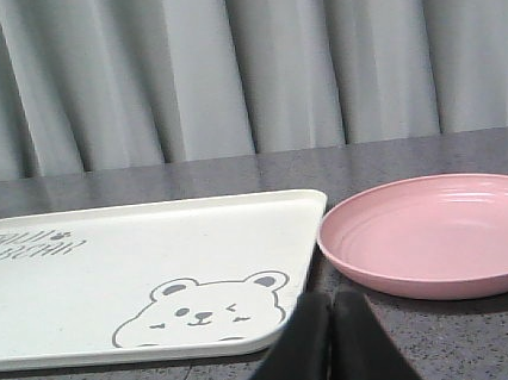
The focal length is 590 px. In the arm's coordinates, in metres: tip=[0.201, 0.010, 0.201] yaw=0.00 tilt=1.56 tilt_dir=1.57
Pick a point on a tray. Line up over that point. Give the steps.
Tray: pixel (187, 278)
Spot straight below the gripper: below the image
Offset right in the image ≈ -0.130 m
Offset up in the image ≈ 0.306 m
Image right, in the arm's axes = (cos(yaw), sin(yaw)) = (cos(0.00), sin(0.00)) = (1.000, 0.000)
Image up, in the arm's axes = (-sin(yaw), cos(yaw)) = (0.000, 1.000)
Move = offset right * image right + offset up * image up = -0.130 * (1.000, 0.000) + 0.306 * (0.000, 1.000) = (-0.130, 0.306) m
Goal = tip + move = (0.201, 0.010) + (-0.130, 0.306) = (0.071, 0.316) m
Length of the move = sqrt((-0.130)^2 + 0.306^2) = 0.332 m
Lined up before the move (within 0.02 m)? 0.332 >= 0.02, so no
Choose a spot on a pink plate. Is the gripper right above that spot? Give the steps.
Pink plate: pixel (453, 236)
Spot straight below the gripper: below the image
Offset right in the image ≈ 0.081 m
Offset up in the image ≈ 0.317 m
Image right, in the arm's axes = (cos(yaw), sin(yaw)) = (cos(0.00), sin(0.00)) = (1.000, 0.000)
Image up, in the arm's axes = (-sin(yaw), cos(yaw)) = (0.000, 1.000)
Move = offset right * image right + offset up * image up = 0.081 * (1.000, 0.000) + 0.317 * (0.000, 1.000) = (0.081, 0.317) m
Goal = tip + move = (0.201, 0.010) + (0.081, 0.317) = (0.282, 0.327) m
Length of the move = sqrt(0.081^2 + 0.317^2) = 0.327 m
Lined up (within 0.02 m)? 0.327 >= 0.02, so no
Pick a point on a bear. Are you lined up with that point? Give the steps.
Bear: pixel (191, 311)
Spot straight below the gripper: below the image
Offset right in the image ≈ -0.115 m
Offset up in the image ≈ 0.251 m
Image right, in the arm's axes = (cos(yaw), sin(yaw)) = (cos(0.00), sin(0.00)) = (1.000, 0.000)
Image up, in the arm's axes = (-sin(yaw), cos(yaw)) = (0.000, 1.000)
Move = offset right * image right + offset up * image up = -0.115 * (1.000, 0.000) + 0.251 * (0.000, 1.000) = (-0.115, 0.251) m
Goal = tip + move = (0.201, 0.010) + (-0.115, 0.251) = (0.086, 0.261) m
Length of the move = sqrt((-0.115)^2 + 0.251^2) = 0.276 m
Lined up (within 0.02 m)? 0.276 >= 0.02, so no
